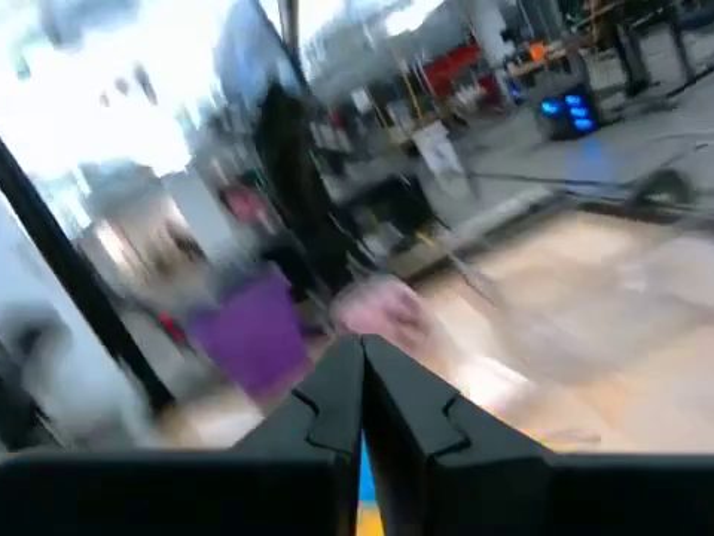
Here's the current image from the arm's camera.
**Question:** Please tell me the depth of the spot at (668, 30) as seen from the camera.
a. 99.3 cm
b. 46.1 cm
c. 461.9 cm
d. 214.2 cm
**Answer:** c.

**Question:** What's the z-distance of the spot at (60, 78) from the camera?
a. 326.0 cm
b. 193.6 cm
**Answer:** a.

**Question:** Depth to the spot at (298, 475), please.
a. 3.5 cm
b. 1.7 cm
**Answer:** a.

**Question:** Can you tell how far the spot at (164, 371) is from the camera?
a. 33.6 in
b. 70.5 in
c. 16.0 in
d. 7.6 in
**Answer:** a.

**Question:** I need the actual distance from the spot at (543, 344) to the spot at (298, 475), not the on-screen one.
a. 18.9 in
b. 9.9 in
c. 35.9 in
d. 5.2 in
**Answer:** a.

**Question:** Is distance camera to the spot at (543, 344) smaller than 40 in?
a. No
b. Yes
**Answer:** b.

